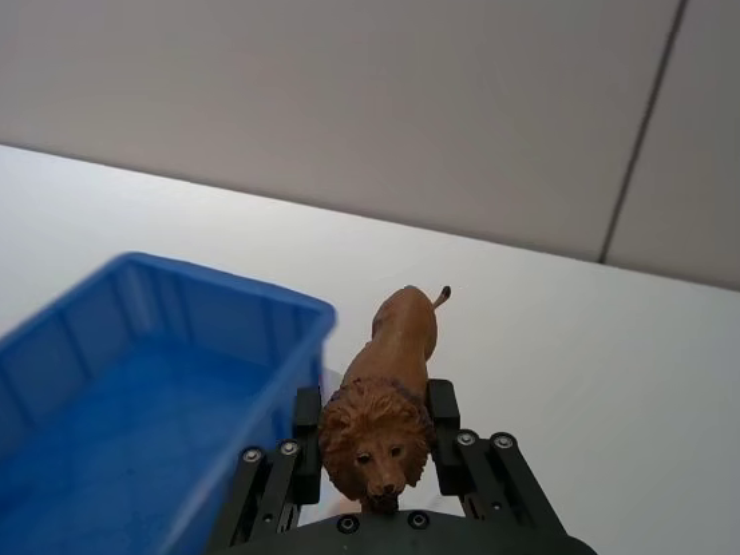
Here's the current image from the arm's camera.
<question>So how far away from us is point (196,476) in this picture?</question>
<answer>approximately 31.5 centimeters</answer>
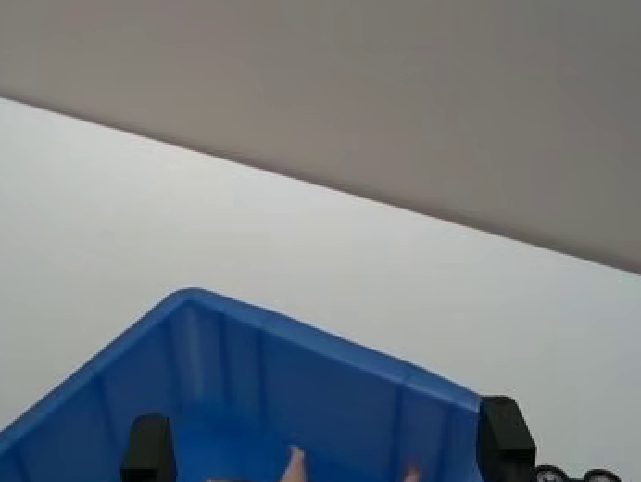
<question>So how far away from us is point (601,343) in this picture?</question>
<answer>approximately 43.9 centimeters</answer>
